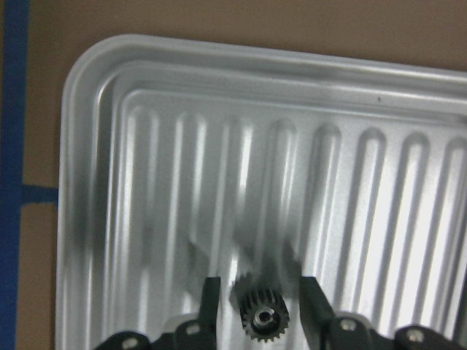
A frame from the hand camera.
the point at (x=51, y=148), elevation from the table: 0.0 cm
